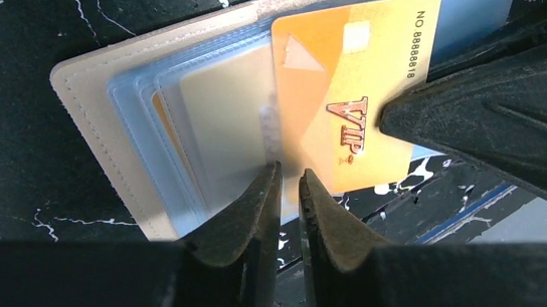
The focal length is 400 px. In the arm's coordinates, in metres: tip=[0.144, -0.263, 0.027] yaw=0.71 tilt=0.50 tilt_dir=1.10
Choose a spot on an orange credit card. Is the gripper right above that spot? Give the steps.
Orange credit card: pixel (344, 59)
Where the gripper would land: (286, 170)
Error right in the picture ≈ 0.019 m
Error up in the picture ≈ 0.044 m
Picture right, in the arm's axes = (cos(yaw), sin(yaw)) = (cos(0.71), sin(0.71)) = (0.758, 0.652)
Picture up, in the arm's axes = (-sin(yaw), cos(yaw)) = (-0.652, 0.758)
Move = error right × picture right + error up × picture up = 0.019 × (0.758, 0.652) + 0.044 × (-0.652, 0.758) = (-0.014, 0.046) m
Goal = tip + move = (0.144, -0.263) + (-0.014, 0.046) = (0.130, -0.217) m
Length of the move = √((-0.014)² + 0.046²) = 0.048 m
Lined up (within 0.02 m)? 0.048 ≥ 0.02, so no
